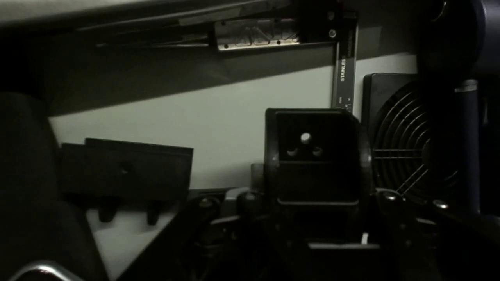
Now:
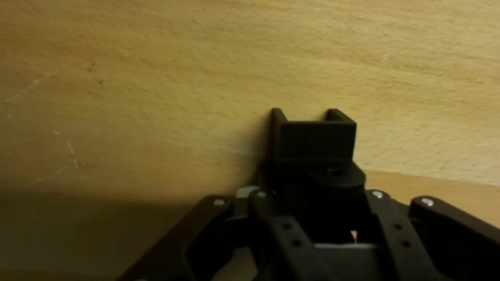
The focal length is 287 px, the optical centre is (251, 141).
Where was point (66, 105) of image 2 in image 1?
out of view
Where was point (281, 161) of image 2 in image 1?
moved
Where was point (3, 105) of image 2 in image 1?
out of view
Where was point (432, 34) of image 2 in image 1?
out of view
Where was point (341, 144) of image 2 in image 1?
moved
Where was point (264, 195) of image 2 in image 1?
on the gripper
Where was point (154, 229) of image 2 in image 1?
out of view
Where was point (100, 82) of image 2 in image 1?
out of view
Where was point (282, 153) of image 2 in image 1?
moved
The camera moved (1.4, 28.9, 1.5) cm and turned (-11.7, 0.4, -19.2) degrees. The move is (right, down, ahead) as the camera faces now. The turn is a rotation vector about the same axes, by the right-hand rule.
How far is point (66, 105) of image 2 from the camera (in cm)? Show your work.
Match in image 1: out of view, so can't triangulate
Depth ≈ 15.1 cm
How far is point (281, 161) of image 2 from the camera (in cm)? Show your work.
Match in image 1: it moved, so can't triangulate
Depth ≈ 13.5 cm
